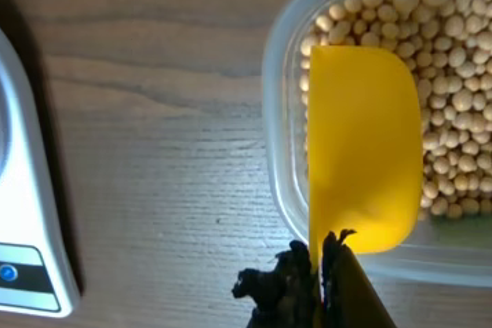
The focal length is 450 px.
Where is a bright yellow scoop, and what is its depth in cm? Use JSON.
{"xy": [364, 112], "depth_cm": 11.3}
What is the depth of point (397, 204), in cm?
11.1
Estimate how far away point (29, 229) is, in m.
0.258
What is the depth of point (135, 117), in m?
0.249
